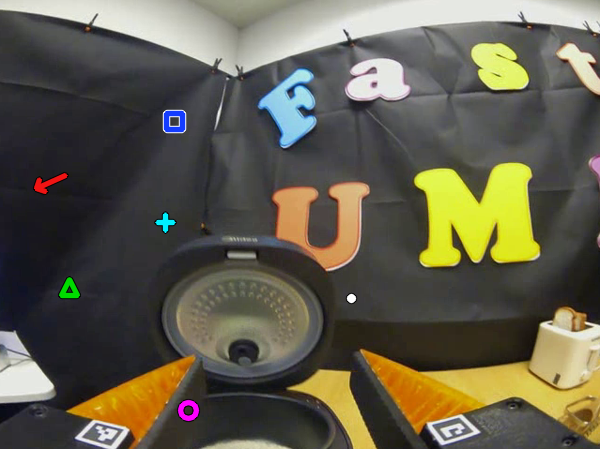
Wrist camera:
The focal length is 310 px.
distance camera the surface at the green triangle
~0.625 meters.
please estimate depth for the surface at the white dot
~0.791 meters.
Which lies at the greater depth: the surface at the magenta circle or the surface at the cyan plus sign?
The surface at the cyan plus sign.
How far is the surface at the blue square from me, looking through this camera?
~0.924 meters.
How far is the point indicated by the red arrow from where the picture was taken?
~0.556 meters.
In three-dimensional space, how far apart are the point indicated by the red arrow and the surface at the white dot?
~0.940 meters.
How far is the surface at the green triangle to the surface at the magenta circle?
~0.791 meters.
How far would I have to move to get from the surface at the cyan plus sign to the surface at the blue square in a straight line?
~0.410 meters.
